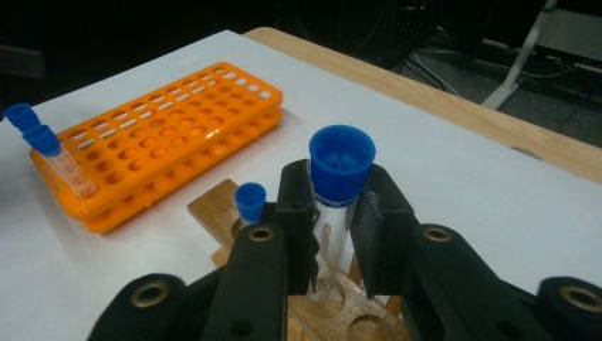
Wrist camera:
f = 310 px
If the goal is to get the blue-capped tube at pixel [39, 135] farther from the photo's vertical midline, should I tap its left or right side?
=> Right.
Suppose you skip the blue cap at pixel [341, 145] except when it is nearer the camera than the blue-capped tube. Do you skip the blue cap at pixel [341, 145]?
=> No.
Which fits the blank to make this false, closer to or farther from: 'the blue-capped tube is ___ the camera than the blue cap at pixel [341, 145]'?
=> Closer to.
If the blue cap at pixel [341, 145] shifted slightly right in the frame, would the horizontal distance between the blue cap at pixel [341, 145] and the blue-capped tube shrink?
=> No.
